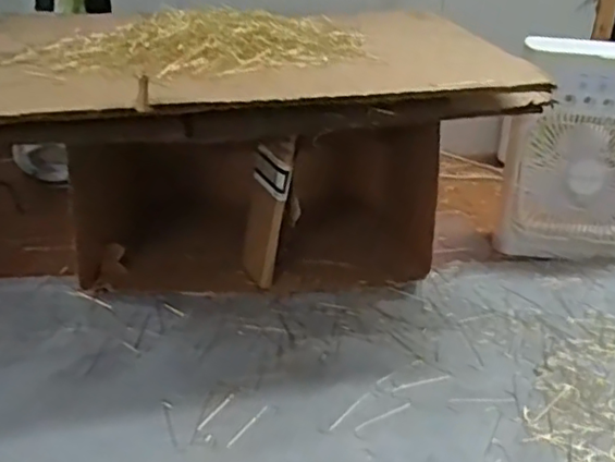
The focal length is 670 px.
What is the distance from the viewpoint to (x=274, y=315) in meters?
0.685

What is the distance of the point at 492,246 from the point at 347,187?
208 millimetres

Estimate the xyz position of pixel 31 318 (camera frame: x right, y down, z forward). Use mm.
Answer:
(-262, 86, 680)

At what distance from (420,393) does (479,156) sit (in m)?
0.658

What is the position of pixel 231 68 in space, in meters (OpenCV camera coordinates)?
(-0.063, -0.139, 0.594)

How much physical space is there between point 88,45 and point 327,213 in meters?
0.368

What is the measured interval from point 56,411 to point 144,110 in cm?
25.8

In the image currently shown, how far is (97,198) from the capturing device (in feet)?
2.297

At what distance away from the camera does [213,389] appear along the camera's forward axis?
1.925 feet

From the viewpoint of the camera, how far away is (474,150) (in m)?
1.131

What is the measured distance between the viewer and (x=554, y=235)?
80.1cm

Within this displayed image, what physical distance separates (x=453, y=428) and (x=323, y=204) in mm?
422

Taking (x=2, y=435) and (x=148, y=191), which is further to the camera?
(x=148, y=191)

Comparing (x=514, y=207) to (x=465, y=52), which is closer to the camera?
(x=465, y=52)

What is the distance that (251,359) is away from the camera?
0.624 meters

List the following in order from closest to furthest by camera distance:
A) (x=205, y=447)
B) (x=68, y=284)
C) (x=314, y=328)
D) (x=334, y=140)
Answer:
1. (x=205, y=447)
2. (x=314, y=328)
3. (x=68, y=284)
4. (x=334, y=140)

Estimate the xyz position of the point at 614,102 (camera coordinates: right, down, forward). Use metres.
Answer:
(0.343, -0.144, 0.713)

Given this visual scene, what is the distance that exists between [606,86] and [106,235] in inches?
22.20

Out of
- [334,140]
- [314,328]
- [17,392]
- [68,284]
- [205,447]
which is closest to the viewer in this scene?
[205,447]

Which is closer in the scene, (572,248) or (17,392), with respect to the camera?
(17,392)

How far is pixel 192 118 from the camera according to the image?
1.821 ft

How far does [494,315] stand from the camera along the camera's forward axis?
0.673 metres

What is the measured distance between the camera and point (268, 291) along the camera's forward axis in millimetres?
719
